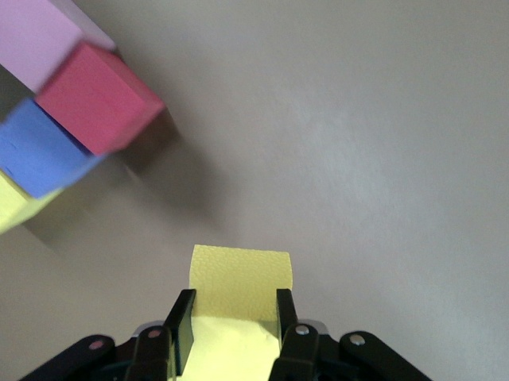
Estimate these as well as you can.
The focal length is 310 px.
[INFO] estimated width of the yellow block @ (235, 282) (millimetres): 53
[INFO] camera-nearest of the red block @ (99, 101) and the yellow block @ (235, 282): yellow block
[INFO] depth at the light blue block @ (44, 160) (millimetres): 244
